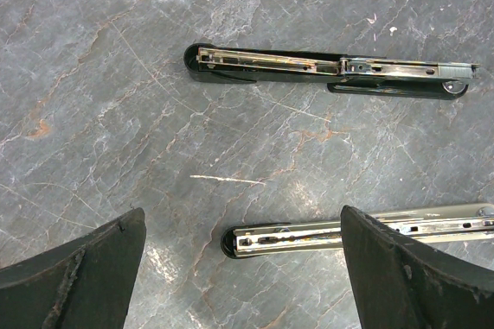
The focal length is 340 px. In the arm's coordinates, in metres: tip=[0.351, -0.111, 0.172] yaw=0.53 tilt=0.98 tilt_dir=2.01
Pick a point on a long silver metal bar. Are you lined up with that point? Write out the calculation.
Long silver metal bar: pixel (471, 221)
Where the gripper would land, going straight down: (220, 213)
Error right in the image ≈ 0.234 m
Error up in the image ≈ -0.008 m
Image right, in the arm's axes = (cos(yaw), sin(yaw)) = (cos(0.53), sin(0.53)) = (0.863, 0.506)
Image up, in the arm's axes = (-sin(yaw), cos(yaw)) = (-0.506, 0.863)
Move = error right × image right + error up × image up = 0.234 × (0.863, 0.506) + (-0.008) × (-0.506, 0.863) = (0.206, 0.112) m
Goal = tip + move = (0.351, -0.111) + (0.206, 0.112) = (0.557, 0.001) m
Distance to move = √(0.206² + 0.112²) = 0.234 m
Lined up (within 0.02 m)? 0.234 ≥ 0.02, so no
